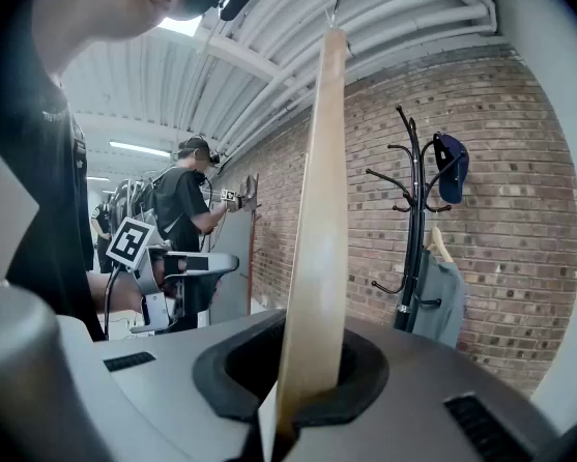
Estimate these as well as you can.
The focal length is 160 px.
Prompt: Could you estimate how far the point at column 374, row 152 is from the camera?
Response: 86.2 centimetres

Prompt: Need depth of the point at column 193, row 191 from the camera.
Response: 72.2 centimetres

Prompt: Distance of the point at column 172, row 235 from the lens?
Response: 75.9 centimetres

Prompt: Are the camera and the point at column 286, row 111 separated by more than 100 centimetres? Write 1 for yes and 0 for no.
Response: 1

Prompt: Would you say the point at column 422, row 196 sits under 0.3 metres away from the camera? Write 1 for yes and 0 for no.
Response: 0

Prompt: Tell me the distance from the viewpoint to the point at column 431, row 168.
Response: 60.8 centimetres

